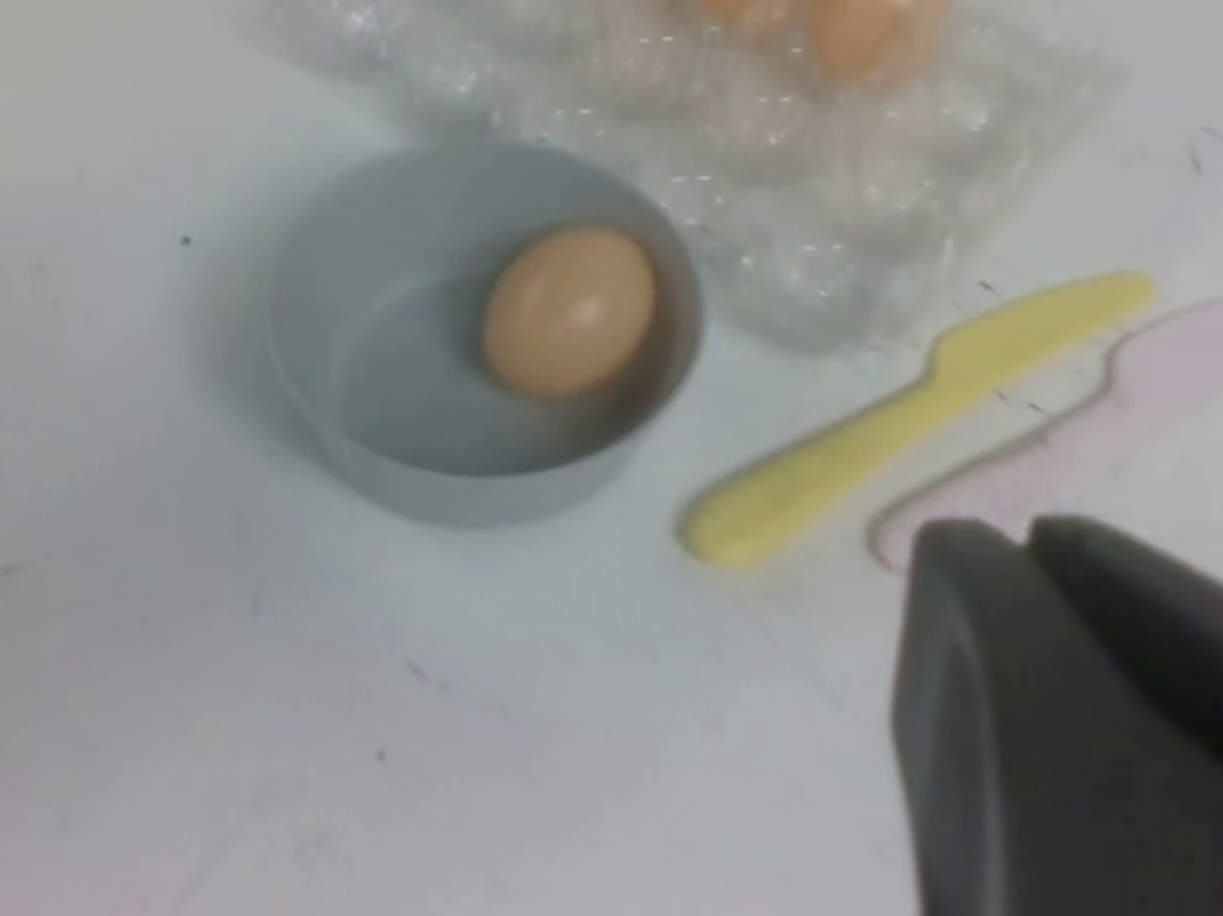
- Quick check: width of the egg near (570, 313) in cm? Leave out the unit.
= 4.6
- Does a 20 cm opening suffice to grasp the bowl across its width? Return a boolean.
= true
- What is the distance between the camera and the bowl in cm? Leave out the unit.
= 45.5
